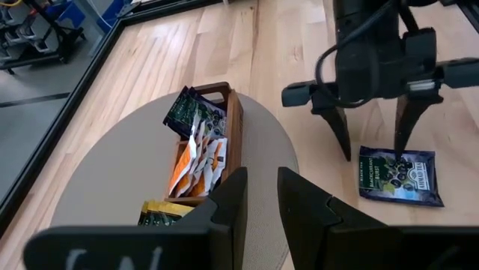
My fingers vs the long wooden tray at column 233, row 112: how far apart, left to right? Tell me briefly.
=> From here, 2.1 centimeters to the left.
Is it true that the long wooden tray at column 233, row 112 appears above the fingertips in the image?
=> Yes.
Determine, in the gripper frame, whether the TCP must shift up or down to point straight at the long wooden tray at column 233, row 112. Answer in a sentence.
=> It's down.
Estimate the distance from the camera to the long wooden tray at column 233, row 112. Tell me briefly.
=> 33.0 centimeters, roughly.
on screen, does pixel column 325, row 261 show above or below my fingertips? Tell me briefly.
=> In the camera image, pixel column 325, row 261 is below the fingertips.
